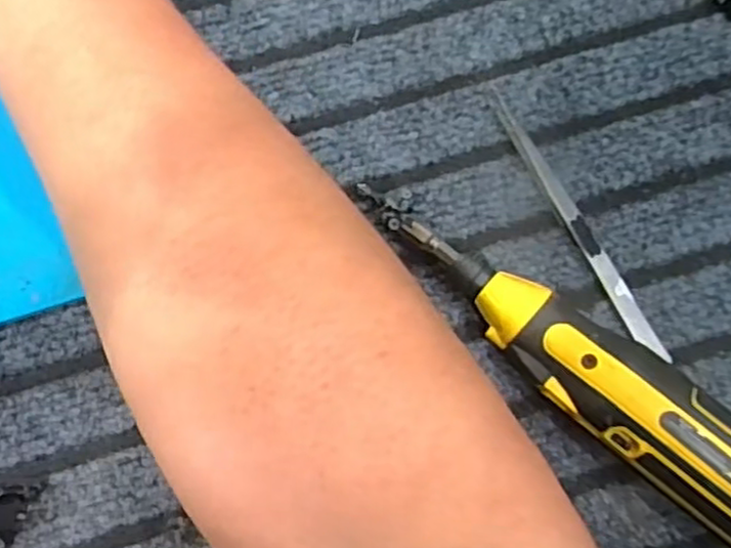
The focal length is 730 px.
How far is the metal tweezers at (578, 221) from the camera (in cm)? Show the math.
Opposite edges: (493, 91), (654, 352)
Actual size across the line of sight: about 12.6 cm
Size in pixels = sqrt((654 - 493)^2 + (352 - 91)^2) = 307 px
Depth = focal length * actual size / size in pixels = 730 * 12.6 / 307 = 30.0 cm
